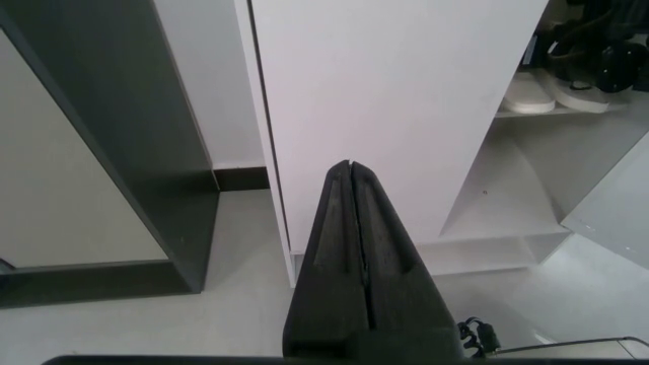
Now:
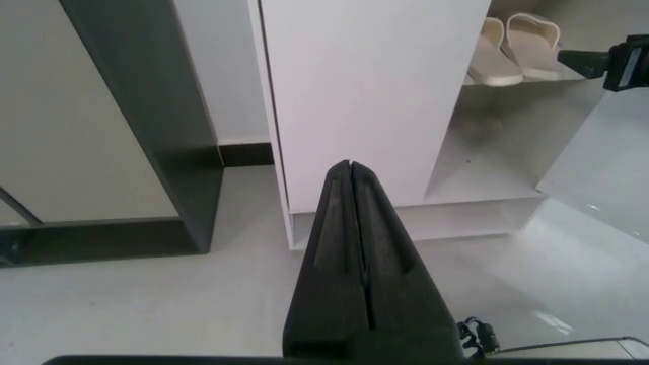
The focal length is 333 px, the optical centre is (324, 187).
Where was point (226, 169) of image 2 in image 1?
[222, 194]
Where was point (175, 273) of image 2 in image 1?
[166, 314]
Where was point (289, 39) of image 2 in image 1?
[292, 77]
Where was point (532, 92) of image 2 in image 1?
[557, 119]
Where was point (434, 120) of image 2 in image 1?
[455, 159]
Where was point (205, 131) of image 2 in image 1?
[198, 154]
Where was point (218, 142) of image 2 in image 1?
[213, 166]
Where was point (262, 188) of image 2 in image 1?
[261, 214]
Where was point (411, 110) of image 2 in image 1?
[430, 149]
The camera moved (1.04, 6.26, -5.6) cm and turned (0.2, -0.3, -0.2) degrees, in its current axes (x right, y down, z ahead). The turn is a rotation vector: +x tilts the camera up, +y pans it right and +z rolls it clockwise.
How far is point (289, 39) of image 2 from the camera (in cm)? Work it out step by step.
Match in image 1: (292, 77)
Lens distortion: small
Corrected for the turn = (292, 77) rotated by (-0.2, 0.3, 0.2) degrees = (294, 78)
Parallax in y = 78 − 39 = 39 px
Pixels from centre = 78 − 187 = -109 px
Depth = (focal length × move down − pixels from centre × move ahead) / parallax = (333 × 6.26 − (-109) × (-5.6)) / 39 = (2084.58 − 610.4) / 39 = 1474.18 / 39 = 37.8 cm
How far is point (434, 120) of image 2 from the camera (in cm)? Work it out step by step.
Match in image 1: (455, 159)
Lens distortion: small
Corrected for the turn = (455, 159) rotated by (-0.2, 0.3, 0.2) degrees = (457, 161)
Parallax in y = 161 − 120 = 41 px
Pixels from centre = 161 − 187 = -26 px
Depth = (focal length × move down − pixels from centre × move ahead) / parallax = (333 × 6.26 − (-26) × (-5.6)) / 41 = (2084.58 − 145.6) / 41 = 1938.98 / 41 = 47.3 cm
